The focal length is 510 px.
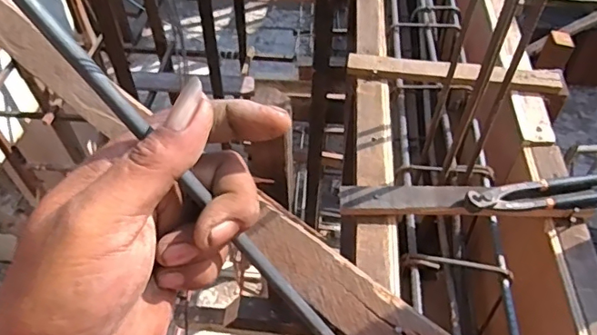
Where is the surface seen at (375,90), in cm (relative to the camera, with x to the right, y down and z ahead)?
(12.6, -12.6, 83.3)

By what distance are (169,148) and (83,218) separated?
0.131 feet

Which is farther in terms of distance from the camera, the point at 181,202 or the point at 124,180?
the point at 181,202

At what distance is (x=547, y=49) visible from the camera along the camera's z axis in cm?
126.0

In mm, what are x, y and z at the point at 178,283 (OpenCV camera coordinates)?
(-58, 56, 243)

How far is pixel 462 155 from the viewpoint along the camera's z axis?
0.767 meters

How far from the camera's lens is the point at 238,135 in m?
0.228

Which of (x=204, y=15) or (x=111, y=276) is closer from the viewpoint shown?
(x=111, y=276)

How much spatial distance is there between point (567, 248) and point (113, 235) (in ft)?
2.072

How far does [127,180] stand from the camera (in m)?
0.189

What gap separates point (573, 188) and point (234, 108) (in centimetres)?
58.3

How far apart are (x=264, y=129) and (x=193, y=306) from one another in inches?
35.46

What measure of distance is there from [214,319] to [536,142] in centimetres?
69.0

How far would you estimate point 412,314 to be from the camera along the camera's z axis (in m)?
0.521

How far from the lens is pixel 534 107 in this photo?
0.804 metres

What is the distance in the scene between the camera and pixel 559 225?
0.679 m

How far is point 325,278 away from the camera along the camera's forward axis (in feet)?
1.824

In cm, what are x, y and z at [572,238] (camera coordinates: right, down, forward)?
(35.4, 9.2, 66.3)

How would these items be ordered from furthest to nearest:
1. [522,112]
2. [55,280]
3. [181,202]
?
[522,112] > [181,202] > [55,280]

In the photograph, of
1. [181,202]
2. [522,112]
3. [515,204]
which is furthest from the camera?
[522,112]

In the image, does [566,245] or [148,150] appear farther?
[566,245]

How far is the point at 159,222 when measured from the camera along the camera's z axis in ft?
0.768

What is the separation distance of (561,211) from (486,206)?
0.102 meters
